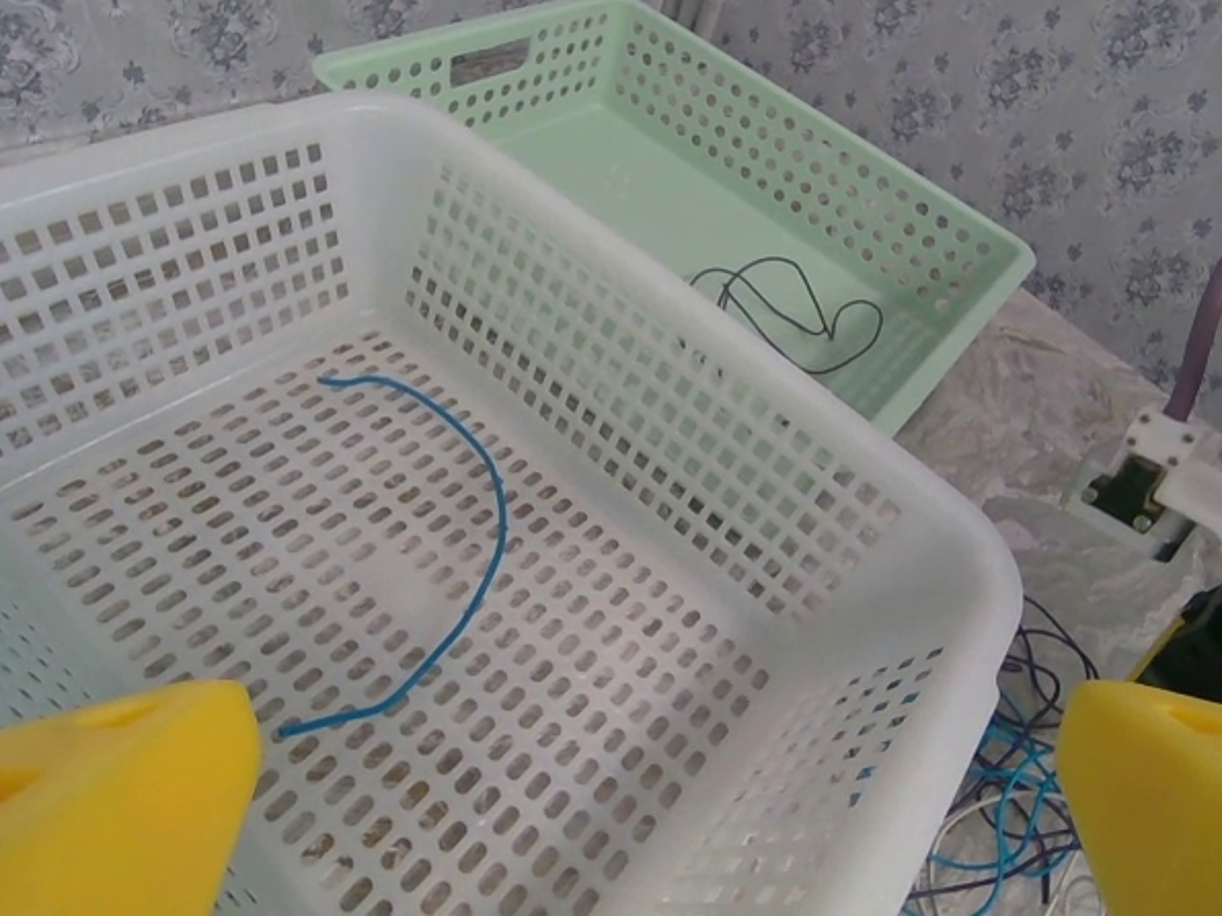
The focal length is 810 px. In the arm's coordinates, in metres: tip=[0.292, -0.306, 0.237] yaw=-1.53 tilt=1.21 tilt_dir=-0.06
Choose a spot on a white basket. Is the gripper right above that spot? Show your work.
White basket: at (713, 699)
Going straight down, the gripper lands: below the picture
Error right in the picture: about 0.079 m
Error up in the picture: about 0.103 m
Picture right, in the arm's axes = (cos(yaw), sin(yaw)) = (cos(-1.53), sin(-1.53)) = (0.041, -0.999)
Picture up, in the arm's axes = (-sin(yaw), cos(yaw)) = (0.999, 0.041)
Move = error right * picture right + error up * picture up = 0.079 * (0.041, -0.999) + 0.103 * (0.999, 0.041) = (0.106, -0.075) m
Target = tip + move = (0.292, -0.306) + (0.106, -0.075) = (0.398, -0.381) m
Distance to move = sqrt(0.106^2 + (-0.075)^2) = 0.130 m
Lined up (within 0.02 m)? 0.130 >= 0.02, so no
